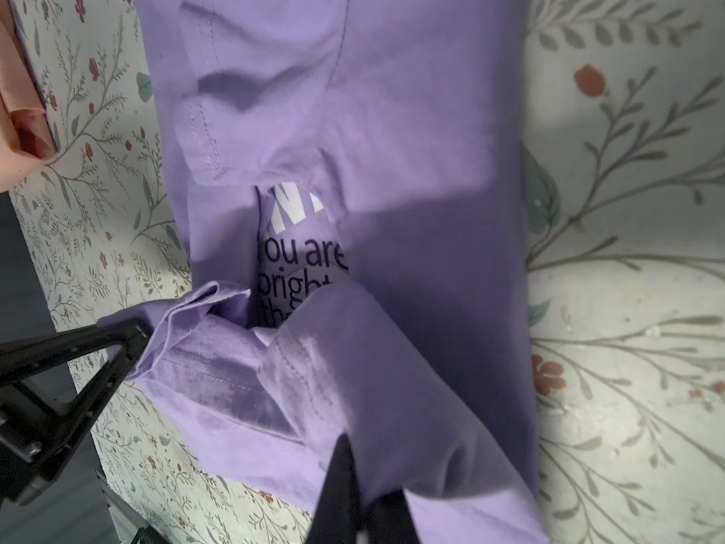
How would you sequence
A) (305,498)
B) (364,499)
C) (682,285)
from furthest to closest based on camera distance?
(305,498), (682,285), (364,499)

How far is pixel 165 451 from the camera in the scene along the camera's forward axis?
39.6cm

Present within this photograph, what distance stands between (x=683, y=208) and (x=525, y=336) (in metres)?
0.060

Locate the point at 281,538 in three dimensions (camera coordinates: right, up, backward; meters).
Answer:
(-0.068, -0.208, -0.287)

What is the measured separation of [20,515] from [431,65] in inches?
33.88

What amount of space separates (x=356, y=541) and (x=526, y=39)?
13.4cm

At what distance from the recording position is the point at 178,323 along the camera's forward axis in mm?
170

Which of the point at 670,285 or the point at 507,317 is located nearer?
the point at 670,285

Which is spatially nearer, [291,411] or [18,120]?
[291,411]

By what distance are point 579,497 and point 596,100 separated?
138 mm

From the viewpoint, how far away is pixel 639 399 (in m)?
0.114

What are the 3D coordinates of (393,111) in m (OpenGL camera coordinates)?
(0.011, 0.054, -0.120)

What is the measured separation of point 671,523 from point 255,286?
0.675ft

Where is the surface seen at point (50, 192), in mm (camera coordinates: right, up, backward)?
(-366, 88, -394)

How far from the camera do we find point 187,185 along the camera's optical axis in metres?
0.200

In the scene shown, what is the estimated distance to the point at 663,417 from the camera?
0.112 meters

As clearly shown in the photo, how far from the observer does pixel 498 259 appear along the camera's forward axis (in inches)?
4.87

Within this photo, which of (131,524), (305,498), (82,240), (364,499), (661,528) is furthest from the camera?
(131,524)

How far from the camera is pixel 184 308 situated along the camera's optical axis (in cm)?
16.4

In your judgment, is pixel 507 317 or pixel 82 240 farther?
pixel 82 240

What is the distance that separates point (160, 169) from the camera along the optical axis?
0.812 ft

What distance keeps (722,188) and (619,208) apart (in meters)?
0.023

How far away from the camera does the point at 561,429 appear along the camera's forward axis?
0.132 m
